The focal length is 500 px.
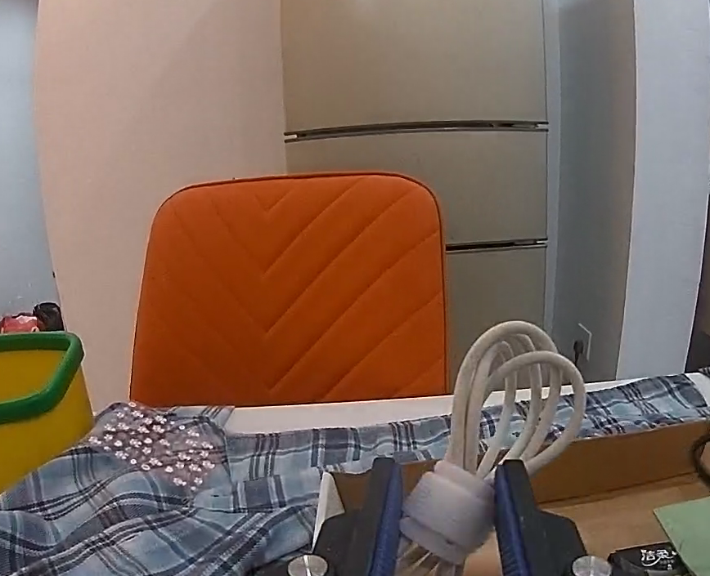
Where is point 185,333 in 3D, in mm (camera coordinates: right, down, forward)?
(-187, 46, 528)

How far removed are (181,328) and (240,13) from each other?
119.1cm

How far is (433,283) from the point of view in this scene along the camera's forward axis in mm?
429

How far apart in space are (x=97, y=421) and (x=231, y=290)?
0.21 meters

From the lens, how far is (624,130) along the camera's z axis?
1.06 m

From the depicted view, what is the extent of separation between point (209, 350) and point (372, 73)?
64.4 cm

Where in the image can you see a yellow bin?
[3, 395]

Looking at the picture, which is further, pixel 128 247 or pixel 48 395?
pixel 128 247

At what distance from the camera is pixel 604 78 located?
1117 millimetres

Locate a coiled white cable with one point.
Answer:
(510, 395)

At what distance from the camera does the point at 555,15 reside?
1335 millimetres

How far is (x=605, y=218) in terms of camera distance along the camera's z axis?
119.5cm

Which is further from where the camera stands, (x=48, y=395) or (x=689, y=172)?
(x=689, y=172)

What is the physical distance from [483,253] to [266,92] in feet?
2.73

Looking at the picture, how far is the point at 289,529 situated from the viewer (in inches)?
10.18

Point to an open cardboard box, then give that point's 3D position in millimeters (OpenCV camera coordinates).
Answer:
(641,453), at (168, 96, 251)

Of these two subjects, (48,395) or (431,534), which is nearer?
(431,534)

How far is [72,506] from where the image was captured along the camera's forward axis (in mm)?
246

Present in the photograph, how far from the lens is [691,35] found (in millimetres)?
927

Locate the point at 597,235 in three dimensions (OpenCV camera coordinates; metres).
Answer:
(0.651, -0.155, 1.251)
